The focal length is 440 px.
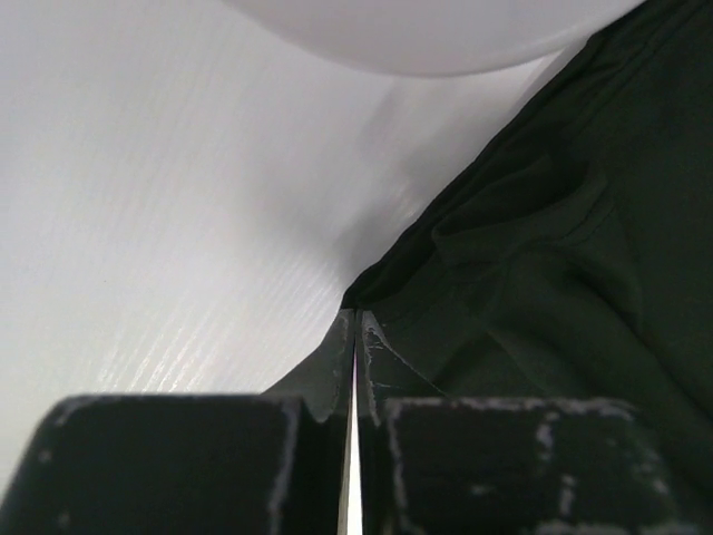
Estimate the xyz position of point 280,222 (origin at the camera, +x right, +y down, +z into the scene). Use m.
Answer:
(-0.030, -0.018, 0.167)

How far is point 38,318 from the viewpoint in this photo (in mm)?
192

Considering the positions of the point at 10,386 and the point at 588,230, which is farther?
the point at 10,386

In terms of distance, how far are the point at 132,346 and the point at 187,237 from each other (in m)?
0.061

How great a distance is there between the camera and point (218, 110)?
0.155m

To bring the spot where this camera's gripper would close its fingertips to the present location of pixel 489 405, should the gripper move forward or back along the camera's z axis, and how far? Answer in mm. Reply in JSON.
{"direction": "back", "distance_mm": 116}

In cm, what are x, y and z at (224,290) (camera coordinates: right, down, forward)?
(-5.5, 0.9, 17.9)

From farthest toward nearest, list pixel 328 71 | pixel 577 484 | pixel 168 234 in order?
pixel 168 234 > pixel 328 71 > pixel 577 484

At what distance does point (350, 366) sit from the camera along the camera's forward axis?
0.318ft

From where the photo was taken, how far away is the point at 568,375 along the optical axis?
0.170m

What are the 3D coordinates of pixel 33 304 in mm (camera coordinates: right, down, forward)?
(-144, 17, 190)

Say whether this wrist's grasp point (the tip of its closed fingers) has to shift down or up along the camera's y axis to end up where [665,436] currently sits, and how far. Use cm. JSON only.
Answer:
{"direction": "down", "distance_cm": 5.4}

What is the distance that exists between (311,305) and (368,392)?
0.326ft

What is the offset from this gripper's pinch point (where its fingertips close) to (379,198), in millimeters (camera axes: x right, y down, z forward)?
(10, -43, 11)

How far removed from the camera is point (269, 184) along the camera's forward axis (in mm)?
162

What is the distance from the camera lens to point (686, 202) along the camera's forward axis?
14.9 cm

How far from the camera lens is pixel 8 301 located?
19.1cm

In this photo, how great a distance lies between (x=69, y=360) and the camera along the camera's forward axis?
0.199m

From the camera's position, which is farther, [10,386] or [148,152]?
[10,386]

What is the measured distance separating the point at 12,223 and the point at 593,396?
0.250 metres

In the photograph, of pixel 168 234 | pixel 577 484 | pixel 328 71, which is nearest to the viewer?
pixel 577 484

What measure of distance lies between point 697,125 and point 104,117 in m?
0.209

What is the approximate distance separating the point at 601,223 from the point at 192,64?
0.156 m

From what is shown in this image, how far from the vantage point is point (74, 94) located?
158mm

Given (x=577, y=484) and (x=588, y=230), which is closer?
(x=577, y=484)

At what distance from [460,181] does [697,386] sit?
13.1 cm

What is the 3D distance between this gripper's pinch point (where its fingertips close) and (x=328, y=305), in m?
0.029
